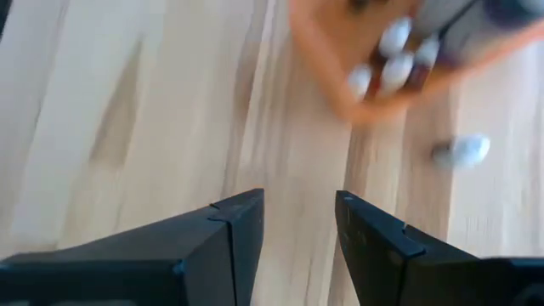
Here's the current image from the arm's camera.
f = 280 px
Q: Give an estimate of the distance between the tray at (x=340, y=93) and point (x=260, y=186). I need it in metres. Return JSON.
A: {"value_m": 0.100}
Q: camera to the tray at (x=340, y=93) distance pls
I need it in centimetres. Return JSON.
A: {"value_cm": 22.7}
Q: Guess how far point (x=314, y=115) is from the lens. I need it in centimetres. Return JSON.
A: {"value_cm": 22.6}
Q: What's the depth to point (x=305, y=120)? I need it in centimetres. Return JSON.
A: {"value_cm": 22.5}
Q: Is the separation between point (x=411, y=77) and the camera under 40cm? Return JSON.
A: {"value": true}
